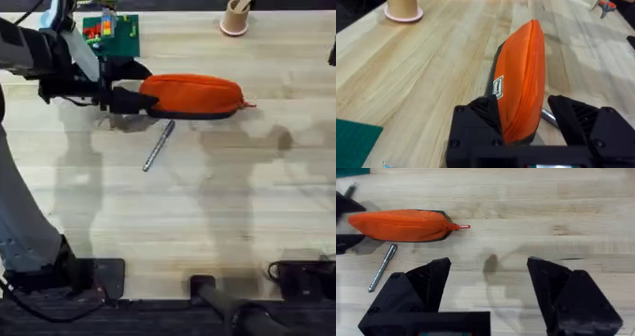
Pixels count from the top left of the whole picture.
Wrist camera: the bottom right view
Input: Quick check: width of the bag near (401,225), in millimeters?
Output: roughly 79 millimeters
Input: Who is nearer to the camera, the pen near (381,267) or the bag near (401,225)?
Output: the bag
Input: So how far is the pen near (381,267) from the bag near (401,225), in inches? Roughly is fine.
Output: roughly 7 inches
